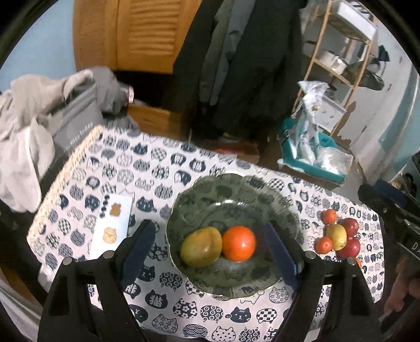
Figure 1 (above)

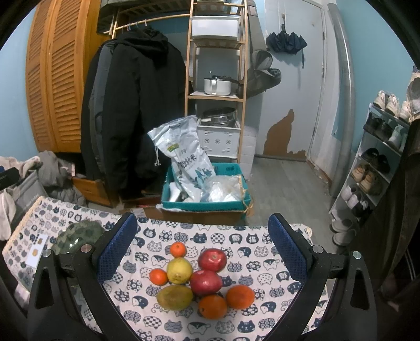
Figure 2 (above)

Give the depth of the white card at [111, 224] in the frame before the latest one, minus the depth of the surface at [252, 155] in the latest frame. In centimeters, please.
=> -94.0
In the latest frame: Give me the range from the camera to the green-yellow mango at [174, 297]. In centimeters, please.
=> 25.3
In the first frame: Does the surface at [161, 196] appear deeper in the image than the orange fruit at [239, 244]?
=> yep
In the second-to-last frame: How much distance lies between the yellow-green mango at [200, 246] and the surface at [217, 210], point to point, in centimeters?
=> 12.2
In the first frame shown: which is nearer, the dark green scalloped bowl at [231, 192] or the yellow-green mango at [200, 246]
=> yellow-green mango
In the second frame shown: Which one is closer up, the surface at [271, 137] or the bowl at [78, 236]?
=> bowl at [78, 236]
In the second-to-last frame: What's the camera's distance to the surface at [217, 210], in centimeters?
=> 34.9
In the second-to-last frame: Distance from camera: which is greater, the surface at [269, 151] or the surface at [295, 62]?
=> surface at [269, 151]
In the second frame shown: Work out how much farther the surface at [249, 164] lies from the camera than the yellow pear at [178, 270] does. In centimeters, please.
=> 94.3
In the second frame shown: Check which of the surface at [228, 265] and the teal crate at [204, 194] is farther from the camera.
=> teal crate at [204, 194]
